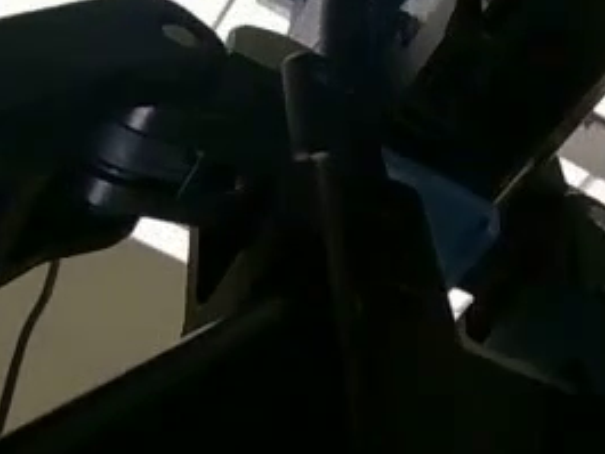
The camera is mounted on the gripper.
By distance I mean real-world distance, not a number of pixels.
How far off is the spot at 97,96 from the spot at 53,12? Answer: Roughly 1.3cm.
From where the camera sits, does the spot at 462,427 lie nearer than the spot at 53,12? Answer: Yes.
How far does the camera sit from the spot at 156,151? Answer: Roughly 10.3cm.
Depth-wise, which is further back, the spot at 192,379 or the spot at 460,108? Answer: The spot at 460,108.
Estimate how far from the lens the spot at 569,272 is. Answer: Roughly 10.8cm.
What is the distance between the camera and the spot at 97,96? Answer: Roughly 9.7cm.
